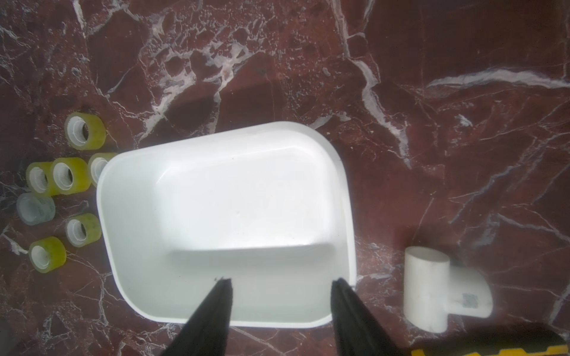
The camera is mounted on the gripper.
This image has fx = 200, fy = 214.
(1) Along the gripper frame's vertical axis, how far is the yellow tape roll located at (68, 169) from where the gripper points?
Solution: 3.6 cm down
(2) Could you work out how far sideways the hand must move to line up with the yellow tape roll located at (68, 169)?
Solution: 31.1 cm to the left
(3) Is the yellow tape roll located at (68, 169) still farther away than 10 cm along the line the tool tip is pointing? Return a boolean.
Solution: true
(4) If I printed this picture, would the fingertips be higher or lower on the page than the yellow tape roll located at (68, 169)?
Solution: lower
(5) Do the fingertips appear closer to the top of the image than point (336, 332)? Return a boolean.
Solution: true
